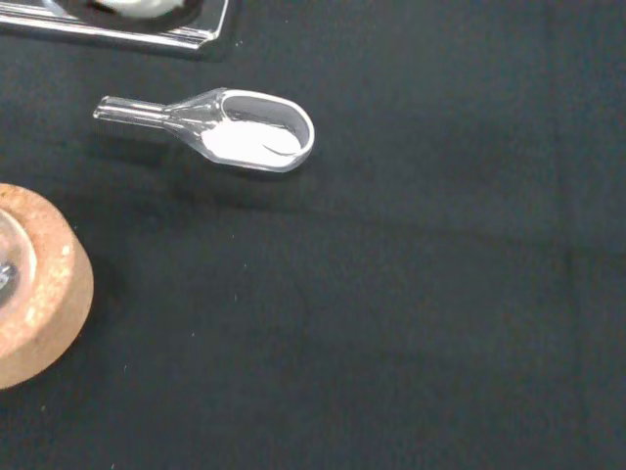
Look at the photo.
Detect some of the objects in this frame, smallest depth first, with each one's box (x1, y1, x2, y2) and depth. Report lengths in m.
clear glass weighing funnel: [0, 210, 36, 321], 0.228 m
clear glass weighing funnel: [94, 88, 315, 172], 0.288 m
clear plastic tray: [0, 0, 231, 55], 0.322 m

